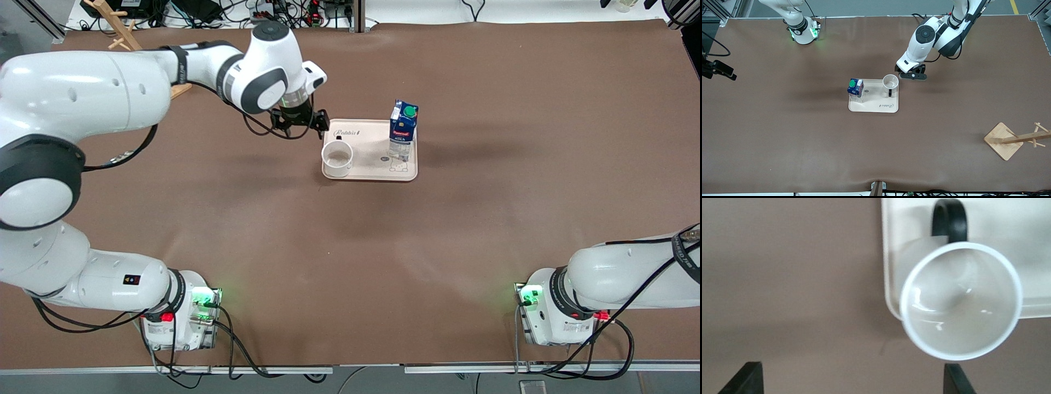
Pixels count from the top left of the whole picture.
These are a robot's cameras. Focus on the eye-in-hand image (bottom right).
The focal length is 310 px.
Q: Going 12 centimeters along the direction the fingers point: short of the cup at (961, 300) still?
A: yes
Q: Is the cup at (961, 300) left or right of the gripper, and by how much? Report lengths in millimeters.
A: That's 104 millimeters right.
